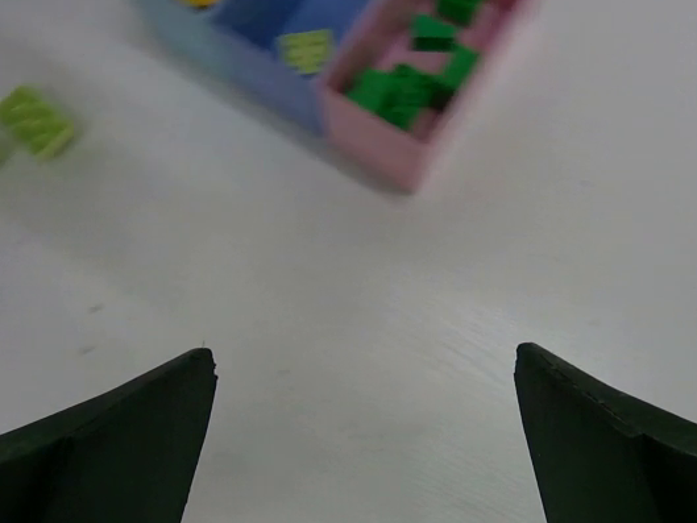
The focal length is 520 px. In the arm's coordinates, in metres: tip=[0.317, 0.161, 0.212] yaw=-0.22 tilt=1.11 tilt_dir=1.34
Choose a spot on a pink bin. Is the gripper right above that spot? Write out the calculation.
Pink bin: pixel (381, 146)
Spot straight below the gripper: (368, 389)
Offset right in the image ≈ 0.008 m
Offset up in the image ≈ 0.138 m
Image right, in the arm's axes = (cos(yaw), sin(yaw)) = (cos(-0.22), sin(-0.22)) = (0.976, -0.218)
Image up, in the arm's axes = (-sin(yaw), cos(yaw)) = (0.218, 0.976)
Move = offset right * image right + offset up * image up = 0.008 * (0.976, -0.218) + 0.138 * (0.218, 0.976) = (0.038, 0.133) m
Goal = tip + move = (0.317, 0.161) + (0.038, 0.133) = (0.355, 0.294) m
Distance to move = sqrt(0.038^2 + 0.133^2) = 0.138 m
Lined up (within 0.02 m)? 0.138 >= 0.02, so no
